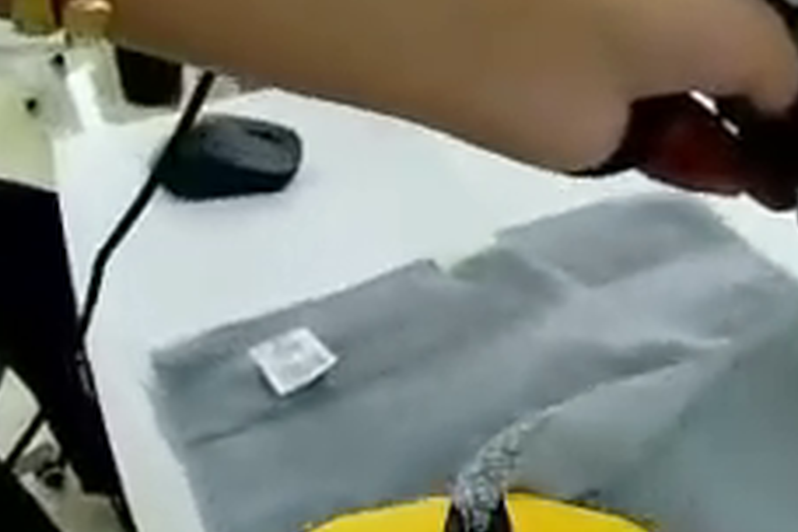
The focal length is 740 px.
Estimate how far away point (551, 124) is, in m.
0.155
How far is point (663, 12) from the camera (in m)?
0.146
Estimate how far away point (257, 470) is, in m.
0.280
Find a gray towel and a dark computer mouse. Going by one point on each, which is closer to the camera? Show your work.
Gray towel: pixel (628, 316), depth ≈ 37.1 cm
Dark computer mouse: pixel (232, 155), depth ≈ 43.8 cm
Comparison: 37.1 < 43.8
Closer: gray towel
